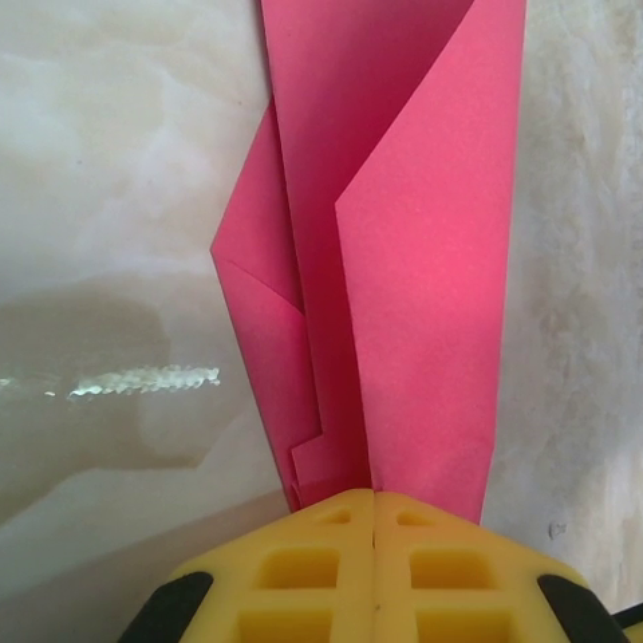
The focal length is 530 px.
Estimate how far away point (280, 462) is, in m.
0.092
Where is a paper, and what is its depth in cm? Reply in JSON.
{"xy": [359, 248], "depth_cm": 8.9}
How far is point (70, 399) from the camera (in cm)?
6.9
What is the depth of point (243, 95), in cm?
9.2
